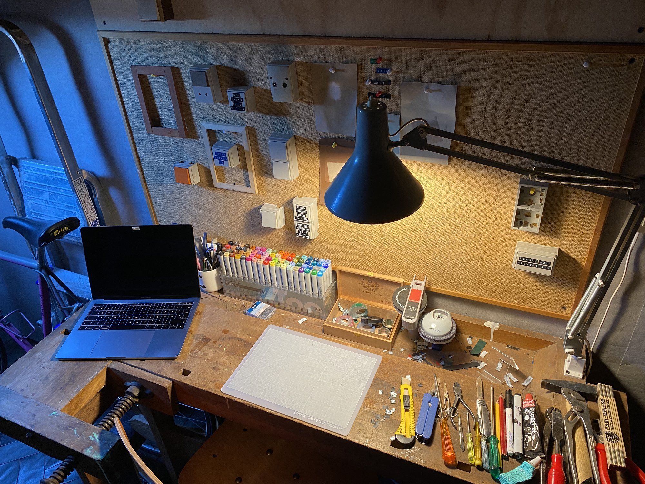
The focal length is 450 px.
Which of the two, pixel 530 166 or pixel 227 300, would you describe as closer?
pixel 530 166

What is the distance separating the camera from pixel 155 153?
1685mm

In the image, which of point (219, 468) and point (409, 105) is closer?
point (409, 105)

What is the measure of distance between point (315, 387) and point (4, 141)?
1.82 m

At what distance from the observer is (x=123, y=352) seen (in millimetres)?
1432

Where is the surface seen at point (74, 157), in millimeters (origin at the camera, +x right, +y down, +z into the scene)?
(-990, -338, 1804)

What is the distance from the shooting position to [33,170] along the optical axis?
80.4 inches

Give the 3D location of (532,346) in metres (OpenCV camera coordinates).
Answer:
(0.68, 0.34, 1.47)

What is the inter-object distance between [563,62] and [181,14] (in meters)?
1.07

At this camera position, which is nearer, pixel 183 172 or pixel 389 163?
pixel 389 163

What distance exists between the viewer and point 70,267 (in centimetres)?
231

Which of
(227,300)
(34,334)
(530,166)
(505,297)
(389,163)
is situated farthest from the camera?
(34,334)

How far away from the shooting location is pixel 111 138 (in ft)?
5.85

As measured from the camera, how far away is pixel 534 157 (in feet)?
2.83

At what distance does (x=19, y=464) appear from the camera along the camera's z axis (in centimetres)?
209

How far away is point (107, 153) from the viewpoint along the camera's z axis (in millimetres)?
1838

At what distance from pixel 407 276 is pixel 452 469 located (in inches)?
25.0

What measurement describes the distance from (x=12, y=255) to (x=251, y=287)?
131cm

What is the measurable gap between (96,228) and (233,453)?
888 millimetres

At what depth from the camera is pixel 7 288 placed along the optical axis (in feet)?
8.63

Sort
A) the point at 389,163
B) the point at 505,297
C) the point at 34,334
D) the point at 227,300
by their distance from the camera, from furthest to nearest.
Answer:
1. the point at 34,334
2. the point at 227,300
3. the point at 505,297
4. the point at 389,163

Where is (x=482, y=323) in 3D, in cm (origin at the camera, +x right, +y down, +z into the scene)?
(54, 27, 151)

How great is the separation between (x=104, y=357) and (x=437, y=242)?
111 cm
